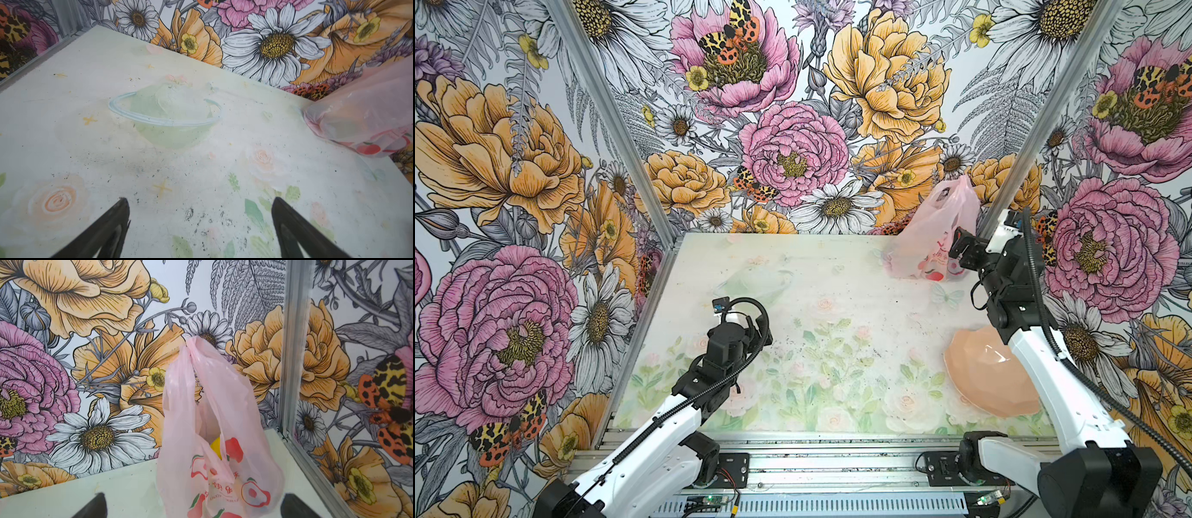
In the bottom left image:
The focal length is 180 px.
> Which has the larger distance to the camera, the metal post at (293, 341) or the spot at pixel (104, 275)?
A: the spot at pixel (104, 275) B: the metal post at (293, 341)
B: the metal post at (293, 341)
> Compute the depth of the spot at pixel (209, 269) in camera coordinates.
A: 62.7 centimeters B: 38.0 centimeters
B: 38.0 centimeters
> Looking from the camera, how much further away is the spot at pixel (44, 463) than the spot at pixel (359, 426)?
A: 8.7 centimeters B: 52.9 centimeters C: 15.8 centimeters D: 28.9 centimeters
C: 15.8 centimeters
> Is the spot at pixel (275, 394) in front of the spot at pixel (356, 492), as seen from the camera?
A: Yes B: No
B: No
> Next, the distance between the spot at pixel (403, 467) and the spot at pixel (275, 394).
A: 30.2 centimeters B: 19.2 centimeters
A: 30.2 centimeters
